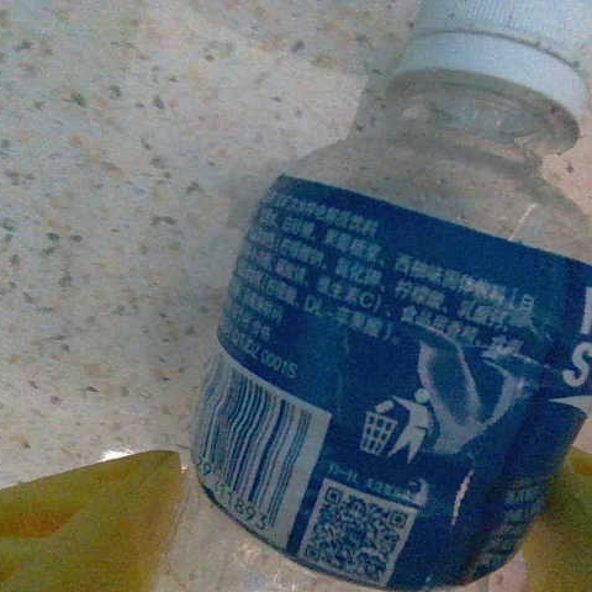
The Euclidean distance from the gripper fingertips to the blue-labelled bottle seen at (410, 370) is 3.8 cm.
